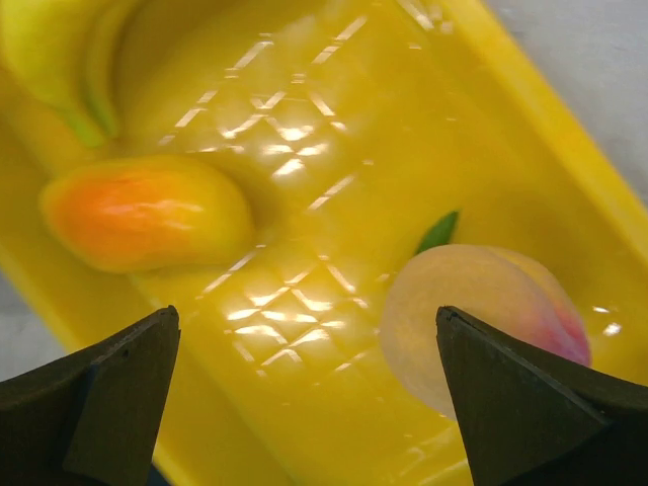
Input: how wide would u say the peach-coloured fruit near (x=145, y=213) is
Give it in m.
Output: Somewhere near 0.056 m.
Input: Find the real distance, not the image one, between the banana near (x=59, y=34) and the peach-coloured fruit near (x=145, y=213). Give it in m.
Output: About 0.085 m.
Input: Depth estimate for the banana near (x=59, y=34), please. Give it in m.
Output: Close to 0.191 m.
